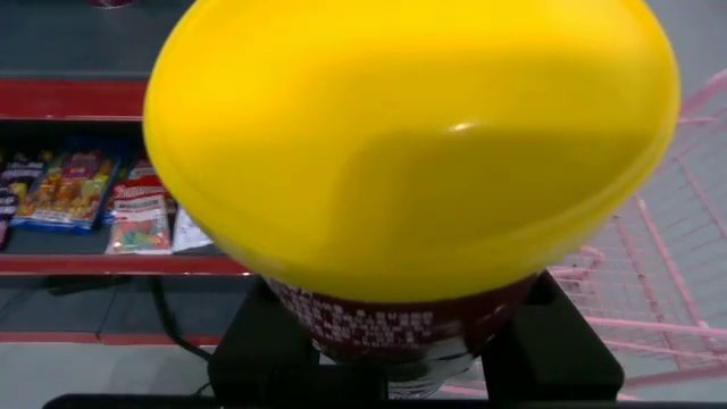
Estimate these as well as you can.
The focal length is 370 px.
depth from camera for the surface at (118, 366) 102.1 cm.
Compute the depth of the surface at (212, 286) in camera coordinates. 109.0 cm.
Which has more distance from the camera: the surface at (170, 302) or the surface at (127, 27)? The surface at (170, 302).
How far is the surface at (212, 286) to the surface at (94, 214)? 41.8 cm.
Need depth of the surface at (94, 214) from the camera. 74.7 cm.
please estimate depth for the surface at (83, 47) 41.9 cm.
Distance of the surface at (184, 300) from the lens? 107.2 cm.
